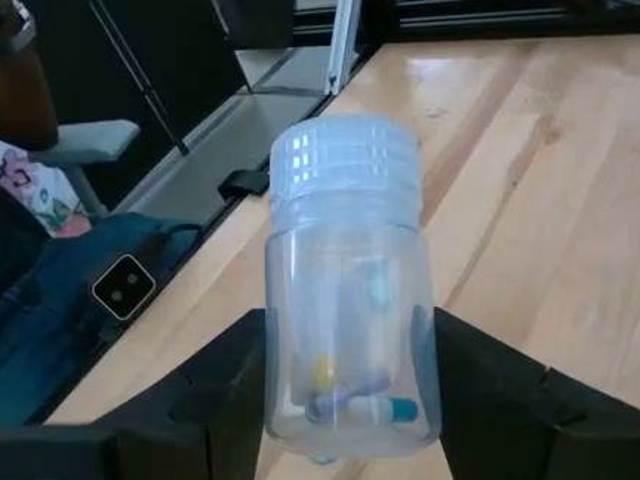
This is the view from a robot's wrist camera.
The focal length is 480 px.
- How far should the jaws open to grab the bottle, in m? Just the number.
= 0.032
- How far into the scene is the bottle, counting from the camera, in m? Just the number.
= 0.081
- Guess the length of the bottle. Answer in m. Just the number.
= 0.064
